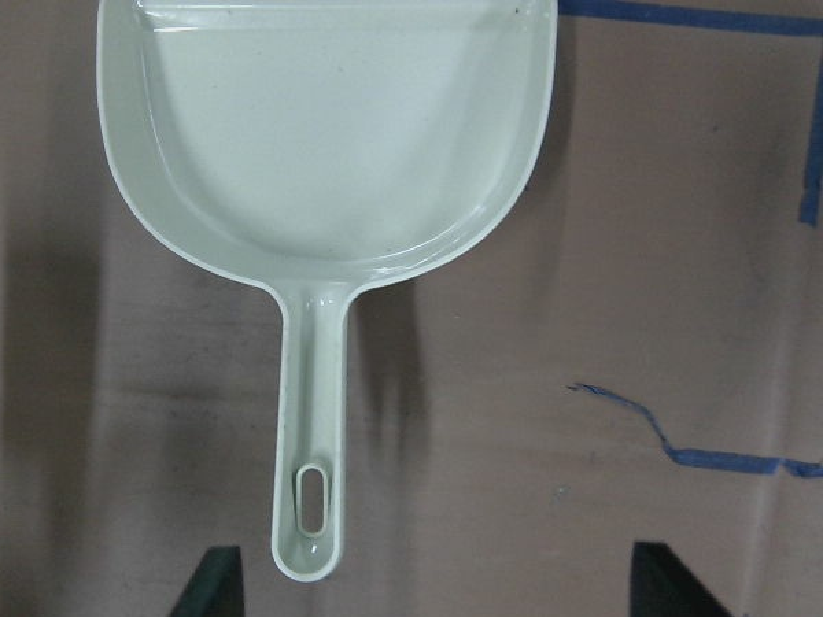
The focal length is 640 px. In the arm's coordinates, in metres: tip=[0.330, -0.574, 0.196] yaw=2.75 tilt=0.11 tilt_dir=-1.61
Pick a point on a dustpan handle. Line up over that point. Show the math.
Dustpan handle: at (309, 469)
Going straight down, the gripper lands at: (422, 426)
Error right in the picture ≈ -0.053 m
Error up in the picture ≈ -0.007 m
Picture right, in the arm's axes = (cos(yaw), sin(yaw)) = (cos(2.75), sin(2.75)) = (-0.924, 0.382)
Picture up, in the arm's axes = (-sin(yaw), cos(yaw)) = (-0.382, -0.924)
Move = error right × picture right + error up × picture up = -0.053 × (-0.924, 0.382) + (-0.007) × (-0.382, -0.924) = (0.052, -0.014) m
New position = tip + move = (0.330, -0.574) + (0.052, -0.014) = (0.382, -0.588) m
Distance to move = √(0.052² + (-0.014)²) = 0.054 m
Lined up before the move (within 0.02 m)? 0.054 ≥ 0.02, so no
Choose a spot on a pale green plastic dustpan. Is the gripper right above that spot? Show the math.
Pale green plastic dustpan: at (318, 151)
Going straight down, the gripper lands at: (422, 426)
Error right in the picture ≈ -0.054 m
Error up in the picture ≈ 0.155 m
Picture right, in the arm's axes = (cos(yaw), sin(yaw)) = (cos(2.75), sin(2.75)) = (-0.924, 0.382)
Picture up, in the arm's axes = (-sin(yaw), cos(yaw)) = (-0.382, -0.924)
Move = error right × picture right + error up × picture up = -0.054 × (-0.924, 0.382) + 0.155 × (-0.382, -0.924) = (-0.009, -0.164) m
New position = tip + move = (0.330, -0.574) + (-0.009, -0.164) = (0.321, -0.738) m
Distance to move = √((-0.009)² + (-0.164)²) = 0.164 m
Lined up (within 0.02 m)? 0.164 ≥ 0.02, so no
